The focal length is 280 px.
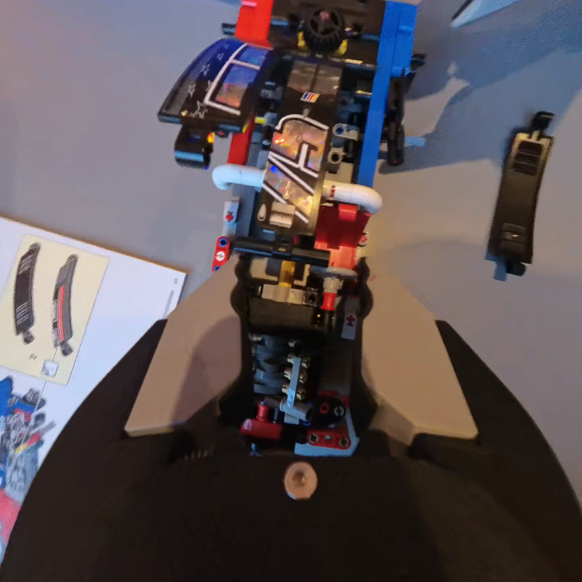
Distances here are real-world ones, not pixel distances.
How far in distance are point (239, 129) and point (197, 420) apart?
79 millimetres

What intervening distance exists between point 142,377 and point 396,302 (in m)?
0.08

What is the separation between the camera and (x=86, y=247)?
0.624 ft

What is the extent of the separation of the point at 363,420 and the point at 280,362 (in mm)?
70

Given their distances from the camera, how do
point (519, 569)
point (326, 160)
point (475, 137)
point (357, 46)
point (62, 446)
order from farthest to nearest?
1. point (475, 137)
2. point (357, 46)
3. point (326, 160)
4. point (62, 446)
5. point (519, 569)

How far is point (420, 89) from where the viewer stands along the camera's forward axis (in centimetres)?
18.5

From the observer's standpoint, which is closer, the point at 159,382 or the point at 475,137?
the point at 159,382

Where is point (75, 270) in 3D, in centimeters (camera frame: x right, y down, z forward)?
(-14.0, -1.4, 19.0)

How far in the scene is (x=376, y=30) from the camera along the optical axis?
13.8 centimetres

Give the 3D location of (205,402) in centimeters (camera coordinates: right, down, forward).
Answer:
(-2.0, 2.6, 6.8)

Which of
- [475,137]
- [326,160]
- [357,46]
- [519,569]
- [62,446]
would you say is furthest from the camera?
[475,137]

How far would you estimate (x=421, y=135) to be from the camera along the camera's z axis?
184 mm

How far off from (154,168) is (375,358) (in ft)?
0.63

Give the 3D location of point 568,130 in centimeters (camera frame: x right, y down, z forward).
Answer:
(18.8, -10.9, 17.9)

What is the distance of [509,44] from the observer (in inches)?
7.18

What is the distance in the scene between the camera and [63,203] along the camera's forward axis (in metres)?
0.19

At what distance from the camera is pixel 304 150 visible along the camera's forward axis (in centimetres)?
11.6

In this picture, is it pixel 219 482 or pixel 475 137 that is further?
pixel 475 137

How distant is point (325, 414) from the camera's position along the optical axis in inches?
5.73

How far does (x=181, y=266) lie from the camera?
0.19 m

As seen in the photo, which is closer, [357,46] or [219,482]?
[219,482]

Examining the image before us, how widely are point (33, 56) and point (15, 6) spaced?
0.127 feet

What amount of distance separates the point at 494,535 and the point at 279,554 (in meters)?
0.03
